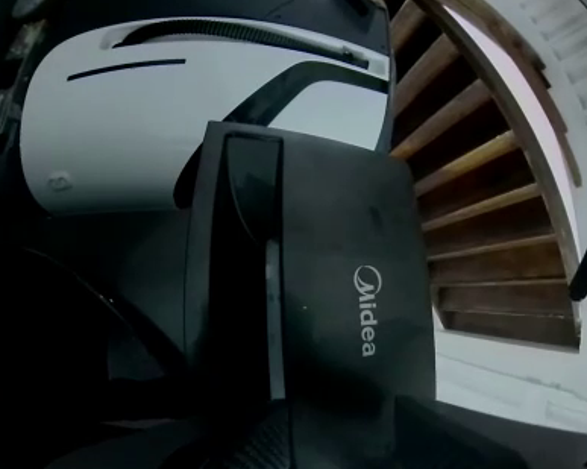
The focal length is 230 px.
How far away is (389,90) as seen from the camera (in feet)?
1.707

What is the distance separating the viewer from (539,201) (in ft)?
2.833

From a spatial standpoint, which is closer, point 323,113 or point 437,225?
point 323,113

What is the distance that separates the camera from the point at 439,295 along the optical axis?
6.302ft

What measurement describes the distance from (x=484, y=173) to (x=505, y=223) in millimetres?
345

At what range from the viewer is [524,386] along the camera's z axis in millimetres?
871

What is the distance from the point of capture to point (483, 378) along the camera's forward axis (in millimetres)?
1417

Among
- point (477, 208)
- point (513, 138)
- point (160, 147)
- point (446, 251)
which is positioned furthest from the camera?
point (446, 251)

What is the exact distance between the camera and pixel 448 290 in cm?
181.2

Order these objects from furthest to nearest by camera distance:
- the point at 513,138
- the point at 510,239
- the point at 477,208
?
the point at 477,208 > the point at 510,239 > the point at 513,138

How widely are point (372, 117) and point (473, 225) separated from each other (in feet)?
4.411

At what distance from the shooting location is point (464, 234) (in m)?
1.388

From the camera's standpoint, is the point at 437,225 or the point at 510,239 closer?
the point at 510,239

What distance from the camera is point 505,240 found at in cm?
105.7

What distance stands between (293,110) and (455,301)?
2095 millimetres

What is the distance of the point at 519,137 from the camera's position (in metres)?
0.767

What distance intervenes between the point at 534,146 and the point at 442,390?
260.9 cm

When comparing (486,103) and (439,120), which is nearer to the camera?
(486,103)

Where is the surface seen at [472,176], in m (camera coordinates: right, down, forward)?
(1.104, -0.425, 1.206)

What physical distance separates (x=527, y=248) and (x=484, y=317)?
85.3cm

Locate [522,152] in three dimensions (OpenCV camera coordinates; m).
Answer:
(1.164, -0.517, 0.858)

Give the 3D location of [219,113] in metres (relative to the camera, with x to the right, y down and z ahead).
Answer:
(-0.148, -0.237, 0.444)

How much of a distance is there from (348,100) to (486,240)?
1375 mm
